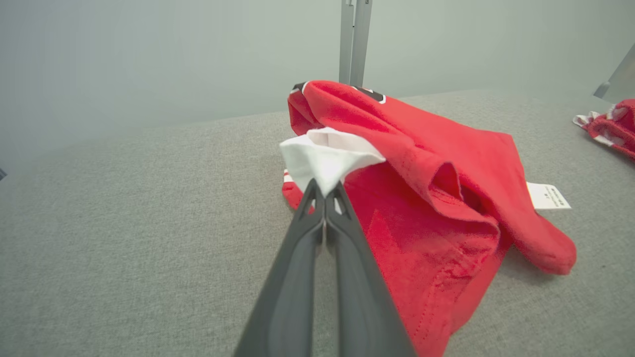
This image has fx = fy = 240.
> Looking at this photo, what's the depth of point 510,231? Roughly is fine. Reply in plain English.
Point 510,231 has a depth from the camera of 17 centimetres.
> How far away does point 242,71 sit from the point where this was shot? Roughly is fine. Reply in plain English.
From the viewpoint of this photo, point 242,71 is 61 centimetres away.
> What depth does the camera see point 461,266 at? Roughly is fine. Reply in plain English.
Measured from the camera, point 461,266 is 13 centimetres away.
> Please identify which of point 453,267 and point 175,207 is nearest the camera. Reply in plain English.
Between point 175,207 and point 453,267, the nearer to the camera turns out to be point 453,267.
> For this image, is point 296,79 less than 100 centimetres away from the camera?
yes
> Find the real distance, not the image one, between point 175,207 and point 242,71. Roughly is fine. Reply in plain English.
Straight-line distance, point 175,207 to point 242,71: 47 centimetres.
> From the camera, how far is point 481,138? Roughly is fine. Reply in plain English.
The distance from the camera to point 481,138 is 24 centimetres.
